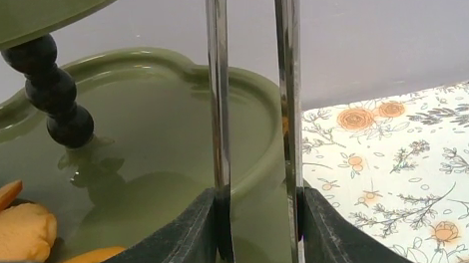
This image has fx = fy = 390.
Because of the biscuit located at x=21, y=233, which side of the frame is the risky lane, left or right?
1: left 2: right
1
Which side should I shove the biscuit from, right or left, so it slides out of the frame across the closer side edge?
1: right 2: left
1
